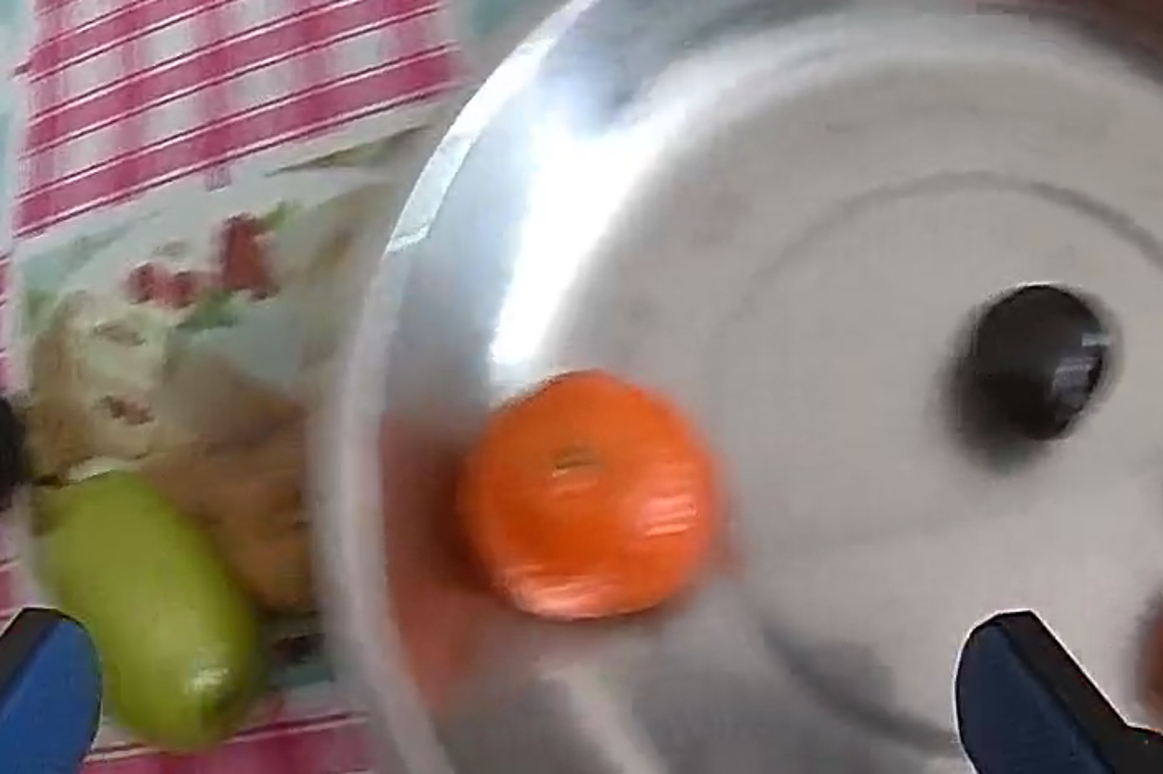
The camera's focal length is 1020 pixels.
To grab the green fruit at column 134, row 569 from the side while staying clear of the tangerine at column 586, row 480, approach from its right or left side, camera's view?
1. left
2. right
1
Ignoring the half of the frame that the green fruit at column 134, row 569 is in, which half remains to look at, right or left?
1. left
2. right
2
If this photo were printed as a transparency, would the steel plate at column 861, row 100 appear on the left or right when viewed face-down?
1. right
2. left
2
